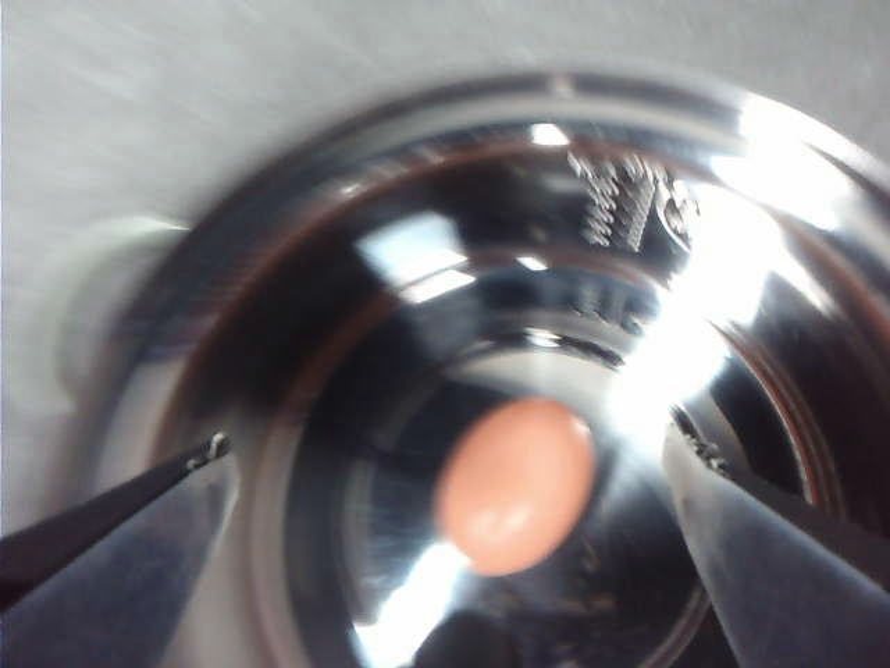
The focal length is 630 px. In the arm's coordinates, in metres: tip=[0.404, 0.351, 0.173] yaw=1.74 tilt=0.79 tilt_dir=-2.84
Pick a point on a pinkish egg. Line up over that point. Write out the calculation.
Pinkish egg: pixel (515, 484)
Spot straight below the gripper: (479, 497)
Gap right in the picture ≈ 0.011 m
Gap up in the picture ≈ 0.003 m
Picture right, in the arm's axes = (cos(yaw), sin(yaw)) = (cos(1.74), sin(1.74)) = (-0.168, 0.986)
Picture up, in the arm's axes = (-sin(yaw), cos(yaw)) = (-0.986, -0.168)
Move = gap right × picture right + gap up × picture up = 0.011 × (-0.168, 0.986) + 0.003 × (-0.986, -0.168) = (-0.005, 0.010) m
Goal = tip + move = (0.404, 0.351) + (-0.005, 0.010) = (0.399, 0.361) m
Length of the move = √((-0.005)² + 0.010²) = 0.011 m
Lined up already (within 0.02 m)? 0.011 < 0.02, so yes
